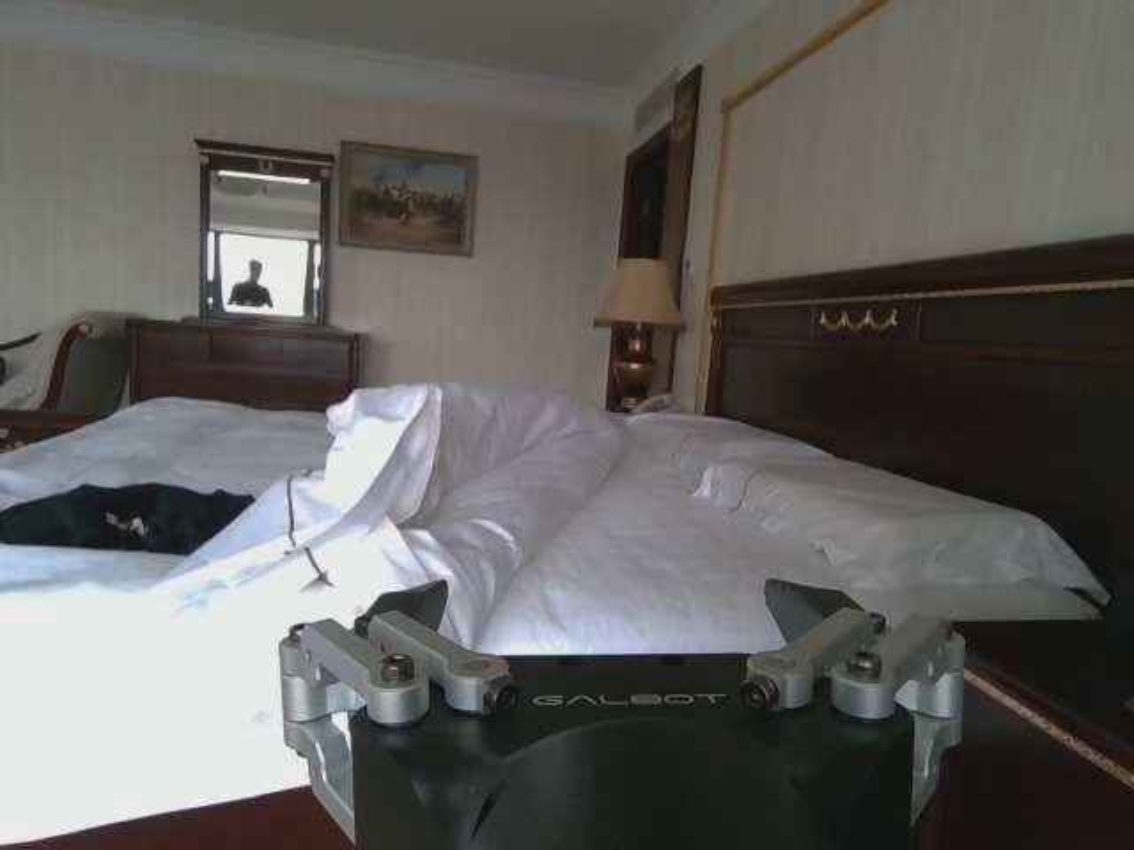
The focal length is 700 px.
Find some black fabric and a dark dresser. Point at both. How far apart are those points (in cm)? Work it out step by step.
Black fabric: pixel (139, 517), depth: about 103.6 cm
Dark dresser: pixel (277, 367), depth: about 375.5 cm
Difference in the image plane: about 105.3 cm
Depth difference = 375.5 - 103.6 = 271.9 cm
Distance = sqrt(difference in the image plane^2 + depth difference^2) = sqrt(105.3^2 + 271.9^2) = 291.6 cm
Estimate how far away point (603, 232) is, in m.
4.501
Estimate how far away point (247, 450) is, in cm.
165.8
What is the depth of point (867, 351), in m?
1.917
